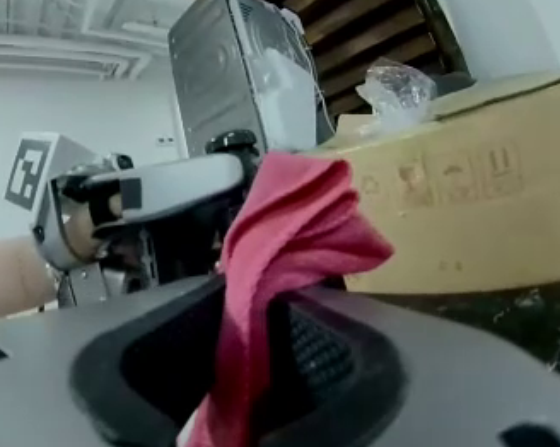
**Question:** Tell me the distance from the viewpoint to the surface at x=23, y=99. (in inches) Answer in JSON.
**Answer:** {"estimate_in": 54.4}

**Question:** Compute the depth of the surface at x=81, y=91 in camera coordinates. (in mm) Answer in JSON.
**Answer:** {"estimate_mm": 1786}

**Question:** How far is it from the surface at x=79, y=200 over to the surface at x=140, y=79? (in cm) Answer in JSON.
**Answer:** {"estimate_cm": 294.2}

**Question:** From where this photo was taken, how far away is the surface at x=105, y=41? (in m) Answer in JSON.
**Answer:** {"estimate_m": 1.565}

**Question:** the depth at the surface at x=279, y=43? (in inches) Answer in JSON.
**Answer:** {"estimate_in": 37.0}

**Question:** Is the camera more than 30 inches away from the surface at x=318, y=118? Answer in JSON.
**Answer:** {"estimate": true}

